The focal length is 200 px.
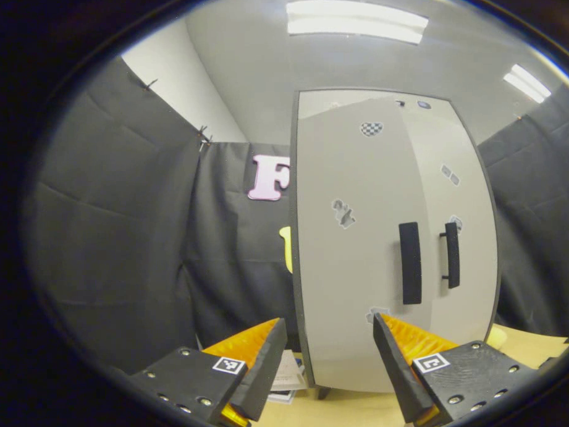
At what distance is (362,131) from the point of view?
14.77 inches

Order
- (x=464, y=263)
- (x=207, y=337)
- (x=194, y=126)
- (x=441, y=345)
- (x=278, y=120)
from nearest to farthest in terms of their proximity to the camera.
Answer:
(x=441, y=345), (x=464, y=263), (x=207, y=337), (x=194, y=126), (x=278, y=120)

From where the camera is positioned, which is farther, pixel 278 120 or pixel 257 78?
pixel 278 120

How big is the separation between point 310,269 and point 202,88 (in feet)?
7.637

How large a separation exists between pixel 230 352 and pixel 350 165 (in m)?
0.389

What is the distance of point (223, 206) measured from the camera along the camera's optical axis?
1084 mm

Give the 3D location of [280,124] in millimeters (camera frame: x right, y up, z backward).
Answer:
(-119, 1480, -2653)

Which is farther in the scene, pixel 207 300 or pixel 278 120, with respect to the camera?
pixel 278 120

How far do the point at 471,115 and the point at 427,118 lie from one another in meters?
2.366

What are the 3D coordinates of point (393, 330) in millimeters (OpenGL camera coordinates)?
(67, -88, -93)

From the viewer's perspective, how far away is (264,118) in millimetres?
2544

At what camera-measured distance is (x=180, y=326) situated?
725 millimetres

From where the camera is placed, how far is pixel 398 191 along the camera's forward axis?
0.312 meters

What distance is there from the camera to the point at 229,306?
0.880 meters

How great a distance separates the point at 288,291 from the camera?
0.915 meters

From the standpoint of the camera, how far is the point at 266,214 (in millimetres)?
1100

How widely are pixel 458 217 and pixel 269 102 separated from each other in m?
2.582

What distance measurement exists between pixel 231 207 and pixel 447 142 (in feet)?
3.423

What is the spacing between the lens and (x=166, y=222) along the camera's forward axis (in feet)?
2.815

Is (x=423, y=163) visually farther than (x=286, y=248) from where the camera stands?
No

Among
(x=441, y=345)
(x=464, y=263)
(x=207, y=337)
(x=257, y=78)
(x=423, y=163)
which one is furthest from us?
(x=257, y=78)

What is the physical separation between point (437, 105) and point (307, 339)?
0.834 metres

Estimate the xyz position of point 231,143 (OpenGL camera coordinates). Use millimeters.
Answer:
(-391, 553, -1280)
